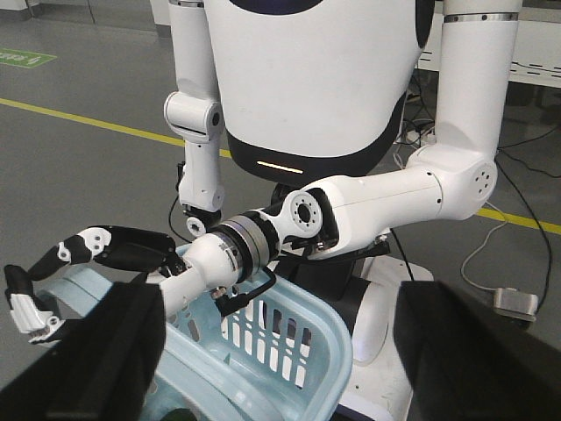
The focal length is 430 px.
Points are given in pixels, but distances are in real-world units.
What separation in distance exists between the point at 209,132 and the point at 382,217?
16.75 inches

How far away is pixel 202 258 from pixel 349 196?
0.612 feet

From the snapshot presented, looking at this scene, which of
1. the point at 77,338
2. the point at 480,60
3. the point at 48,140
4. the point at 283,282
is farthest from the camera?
the point at 48,140

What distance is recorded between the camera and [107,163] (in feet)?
7.977

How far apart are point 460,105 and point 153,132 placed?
7.839ft

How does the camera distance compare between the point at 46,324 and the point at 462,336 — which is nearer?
the point at 462,336

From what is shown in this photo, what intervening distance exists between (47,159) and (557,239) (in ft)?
8.442

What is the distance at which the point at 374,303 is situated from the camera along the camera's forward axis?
36.39 inches

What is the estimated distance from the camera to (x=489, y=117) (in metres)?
0.544

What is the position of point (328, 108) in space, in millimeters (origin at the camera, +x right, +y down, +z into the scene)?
(65, -115, 568)

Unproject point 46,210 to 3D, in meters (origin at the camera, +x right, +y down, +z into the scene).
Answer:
(-1.117, 0.069, 2.104)

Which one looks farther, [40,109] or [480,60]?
[40,109]

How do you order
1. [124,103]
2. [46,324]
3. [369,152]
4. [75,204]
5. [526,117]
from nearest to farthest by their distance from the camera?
[46,324] → [369,152] → [75,204] → [526,117] → [124,103]

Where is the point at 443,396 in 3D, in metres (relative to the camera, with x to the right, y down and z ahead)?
(0.033, 0.040, 0.087)

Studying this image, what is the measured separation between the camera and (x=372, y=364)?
93.7 cm

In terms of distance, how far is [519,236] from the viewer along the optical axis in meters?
1.703

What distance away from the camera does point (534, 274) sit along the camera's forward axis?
60.66 inches

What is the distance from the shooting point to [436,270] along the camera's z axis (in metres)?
1.589

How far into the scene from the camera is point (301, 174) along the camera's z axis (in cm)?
63.7

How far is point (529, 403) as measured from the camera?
0.075 m

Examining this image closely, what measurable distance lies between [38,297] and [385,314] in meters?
0.754

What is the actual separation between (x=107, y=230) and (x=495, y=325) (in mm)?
316

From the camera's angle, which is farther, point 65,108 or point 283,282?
point 65,108
